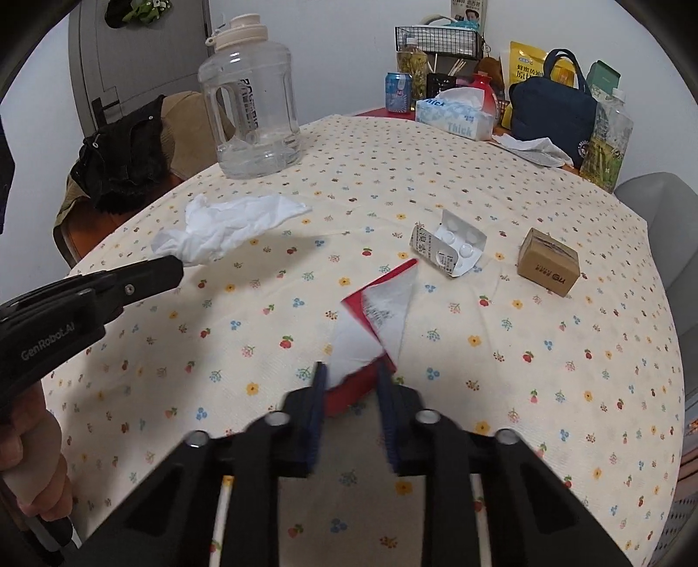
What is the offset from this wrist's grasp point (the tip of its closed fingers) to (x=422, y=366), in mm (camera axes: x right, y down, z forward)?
(37, -2, 4)

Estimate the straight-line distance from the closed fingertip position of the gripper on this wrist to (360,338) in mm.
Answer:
18

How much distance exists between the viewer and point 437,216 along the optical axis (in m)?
0.219

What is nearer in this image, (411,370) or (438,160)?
(411,370)

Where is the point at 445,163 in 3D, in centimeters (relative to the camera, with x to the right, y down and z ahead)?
(12.6, -17.8, 30.3)

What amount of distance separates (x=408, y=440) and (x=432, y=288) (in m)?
0.113

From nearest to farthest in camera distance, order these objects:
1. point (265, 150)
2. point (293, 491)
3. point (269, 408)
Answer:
point (293, 491) < point (269, 408) < point (265, 150)

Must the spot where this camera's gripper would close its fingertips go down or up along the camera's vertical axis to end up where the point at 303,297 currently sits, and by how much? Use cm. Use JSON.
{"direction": "up", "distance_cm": 3.8}

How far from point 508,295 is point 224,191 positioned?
315mm

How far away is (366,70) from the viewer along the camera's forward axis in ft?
2.444

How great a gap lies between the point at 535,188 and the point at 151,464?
465mm

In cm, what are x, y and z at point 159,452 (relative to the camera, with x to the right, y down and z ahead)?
(-10.2, 8.3, 10.0)

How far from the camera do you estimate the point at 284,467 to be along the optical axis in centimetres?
6.3

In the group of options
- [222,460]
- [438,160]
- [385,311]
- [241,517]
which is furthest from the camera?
[438,160]

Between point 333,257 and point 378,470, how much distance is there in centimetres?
13.9

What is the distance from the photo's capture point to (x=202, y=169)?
432 millimetres

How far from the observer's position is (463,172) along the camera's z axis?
288 millimetres

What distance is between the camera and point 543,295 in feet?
0.516

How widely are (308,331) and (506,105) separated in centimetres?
78.4

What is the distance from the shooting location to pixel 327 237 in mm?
205

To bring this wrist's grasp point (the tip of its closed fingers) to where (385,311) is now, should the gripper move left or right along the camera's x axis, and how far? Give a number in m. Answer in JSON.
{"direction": "right", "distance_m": 0.020}

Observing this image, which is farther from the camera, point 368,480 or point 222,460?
point 368,480

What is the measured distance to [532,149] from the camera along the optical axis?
38.8cm

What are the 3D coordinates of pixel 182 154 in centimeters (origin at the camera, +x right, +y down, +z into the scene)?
(-35.1, -30.7, 42.4)

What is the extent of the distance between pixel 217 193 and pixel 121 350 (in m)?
0.219

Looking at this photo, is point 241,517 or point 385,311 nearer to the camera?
point 241,517

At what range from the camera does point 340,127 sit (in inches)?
17.43
